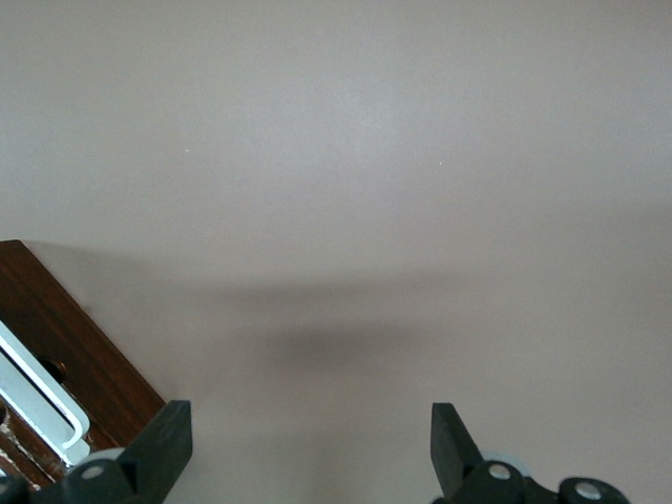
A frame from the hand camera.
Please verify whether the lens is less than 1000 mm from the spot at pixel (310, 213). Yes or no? Yes.
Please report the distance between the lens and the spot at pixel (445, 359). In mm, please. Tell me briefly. 590 mm, roughly.
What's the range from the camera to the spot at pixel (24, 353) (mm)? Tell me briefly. Close to 424 mm.
